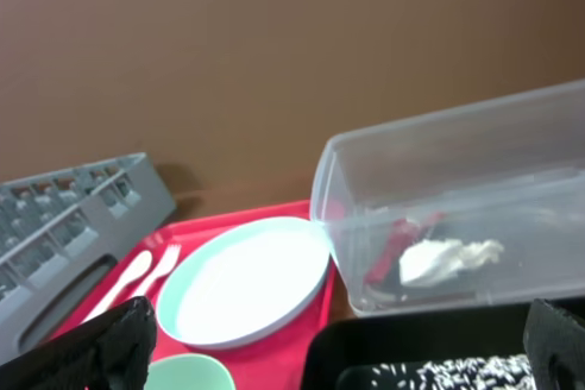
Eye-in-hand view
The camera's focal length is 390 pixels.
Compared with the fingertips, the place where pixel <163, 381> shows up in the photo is lower.
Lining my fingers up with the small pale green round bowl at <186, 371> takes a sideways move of 0.11 m to the left.
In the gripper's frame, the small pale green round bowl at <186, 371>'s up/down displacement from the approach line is 0.17 m down.
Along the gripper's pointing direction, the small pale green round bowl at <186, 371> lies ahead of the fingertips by 0.12 m.
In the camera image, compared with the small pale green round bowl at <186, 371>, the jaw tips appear higher.
